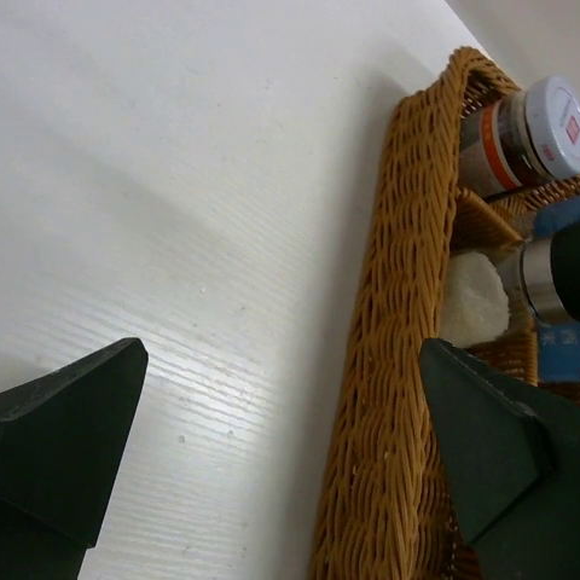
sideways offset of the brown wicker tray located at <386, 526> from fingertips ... 4.3 cm to the right
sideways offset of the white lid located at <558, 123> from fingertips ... 15.7 cm to the right
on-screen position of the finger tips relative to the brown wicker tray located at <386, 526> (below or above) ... above
